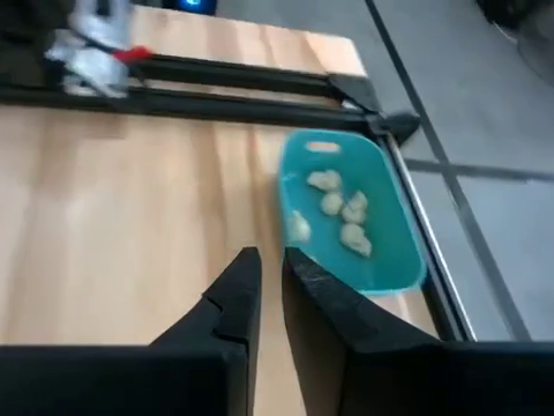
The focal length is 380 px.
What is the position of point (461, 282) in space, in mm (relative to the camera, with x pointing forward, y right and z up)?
(1513, 701, -286)

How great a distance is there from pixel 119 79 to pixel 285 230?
21.9 centimetres

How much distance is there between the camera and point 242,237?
0.340m

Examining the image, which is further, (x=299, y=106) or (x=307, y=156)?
(x=299, y=106)

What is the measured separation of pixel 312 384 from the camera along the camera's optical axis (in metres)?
0.080

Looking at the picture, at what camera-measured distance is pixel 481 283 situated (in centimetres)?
154.6

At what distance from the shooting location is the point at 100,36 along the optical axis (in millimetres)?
340

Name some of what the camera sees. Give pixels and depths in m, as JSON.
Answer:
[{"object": "teal bin", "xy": [382, 250], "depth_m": 0.351}]

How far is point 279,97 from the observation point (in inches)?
17.41

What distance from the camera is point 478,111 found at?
2204 mm

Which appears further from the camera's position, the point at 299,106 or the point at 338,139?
the point at 299,106

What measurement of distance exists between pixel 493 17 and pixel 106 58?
10.847 ft

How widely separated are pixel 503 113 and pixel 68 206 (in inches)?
99.00

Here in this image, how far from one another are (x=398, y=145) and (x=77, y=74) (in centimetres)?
36.6

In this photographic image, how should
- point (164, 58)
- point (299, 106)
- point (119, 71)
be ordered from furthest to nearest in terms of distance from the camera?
1. point (299, 106)
2. point (164, 58)
3. point (119, 71)

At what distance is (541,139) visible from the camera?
2252 millimetres

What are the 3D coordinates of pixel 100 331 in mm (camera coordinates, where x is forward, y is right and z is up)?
(260, -127, -89)

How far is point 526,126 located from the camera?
228.0cm
